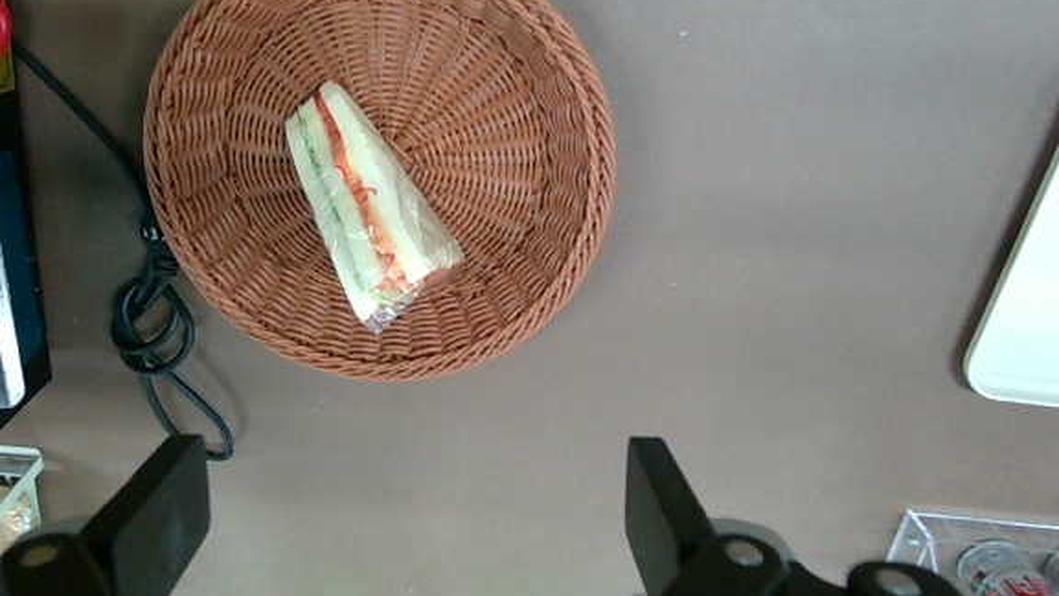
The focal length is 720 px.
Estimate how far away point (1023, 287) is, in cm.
51.9
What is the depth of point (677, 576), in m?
0.10
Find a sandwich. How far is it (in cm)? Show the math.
Location: (368, 206)
Opposite edges: (319, 230), (406, 170)
Size in pixels = sqrt((406 - 319)^2 + (230 - 170)^2) = 106 px
Real size ≈ 6.6 cm
Depth = focal length * real size / size in pixels = 720 * 6.6 / 106 = 44.8 cm
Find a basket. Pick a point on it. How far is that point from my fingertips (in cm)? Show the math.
Where the fingertips would meet: pixel (422, 447), depth ≈ 16.3 cm
Basket: pixel (517, 8), depth ≈ 41.7 cm
Forward = object depth - fingertip depth = 41.7 - 16.3 = 25.4 cm
Right of the fingertips ≈ 3.7 cm
Down from the fingertips ≈ -17.6 cm
Distance = sqrt(forward^2 + right^2 + down^2) = sqrt(25.4^2 + 3.7^2 + (-17.6)^2) = 31.1 cm
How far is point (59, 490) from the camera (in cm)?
60.8
